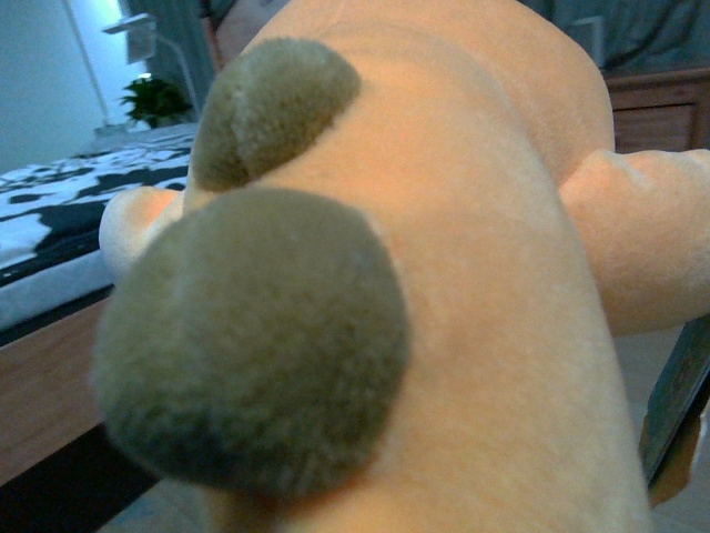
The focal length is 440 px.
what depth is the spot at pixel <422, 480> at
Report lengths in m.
About 0.054 m.
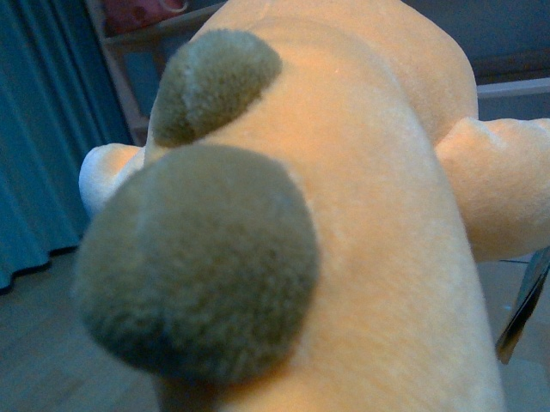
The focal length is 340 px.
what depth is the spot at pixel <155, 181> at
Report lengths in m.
About 0.050 m.
